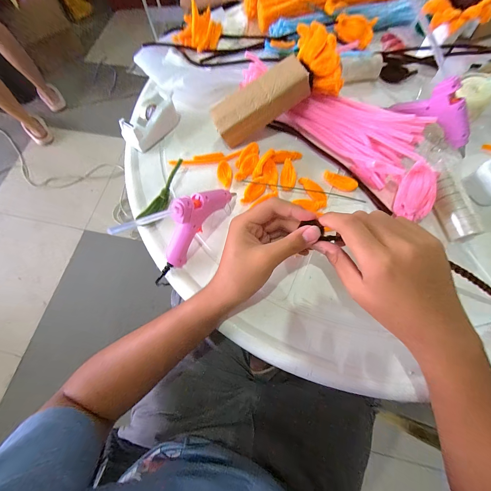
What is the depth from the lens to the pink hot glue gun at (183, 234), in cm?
29.9
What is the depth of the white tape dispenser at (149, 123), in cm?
41.3
